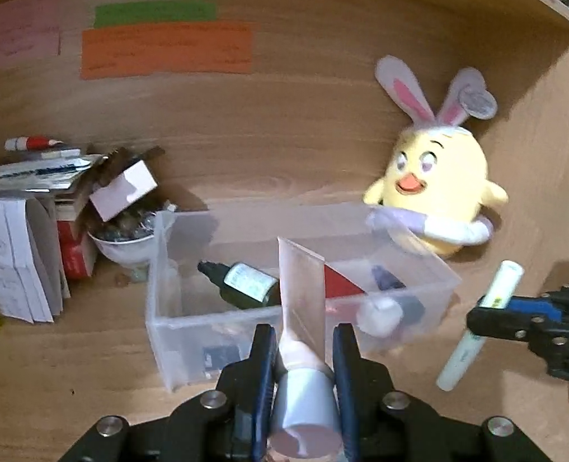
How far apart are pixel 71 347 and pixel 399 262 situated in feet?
1.15

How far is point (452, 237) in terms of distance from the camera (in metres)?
0.36

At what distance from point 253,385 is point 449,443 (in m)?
0.05

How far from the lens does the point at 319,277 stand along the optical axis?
14.6 centimetres

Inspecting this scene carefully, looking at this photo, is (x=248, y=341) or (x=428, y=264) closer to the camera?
(x=248, y=341)

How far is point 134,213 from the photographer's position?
0.37 meters

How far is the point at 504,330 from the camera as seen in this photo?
0.539ft

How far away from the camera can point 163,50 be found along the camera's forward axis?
346mm

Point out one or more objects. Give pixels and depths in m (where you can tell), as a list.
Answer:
- clear bin (172, 334)
- pink tube (300, 300): 0.135 m
- coloured notes (166, 46): 0.345 m

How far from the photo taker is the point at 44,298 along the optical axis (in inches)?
10.47

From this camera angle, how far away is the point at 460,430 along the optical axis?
62 millimetres

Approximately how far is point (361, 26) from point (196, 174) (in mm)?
296

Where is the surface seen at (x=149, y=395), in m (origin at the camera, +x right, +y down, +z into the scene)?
(-0.109, 0.128, 0.234)

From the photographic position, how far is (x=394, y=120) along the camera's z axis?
0.48 m

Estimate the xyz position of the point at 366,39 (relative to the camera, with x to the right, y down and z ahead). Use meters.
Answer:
(0.107, -0.262, 0.405)

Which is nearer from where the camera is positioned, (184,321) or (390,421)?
(390,421)

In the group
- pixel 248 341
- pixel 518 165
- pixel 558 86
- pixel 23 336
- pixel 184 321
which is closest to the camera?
pixel 184 321

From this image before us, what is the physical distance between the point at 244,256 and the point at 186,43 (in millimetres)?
263
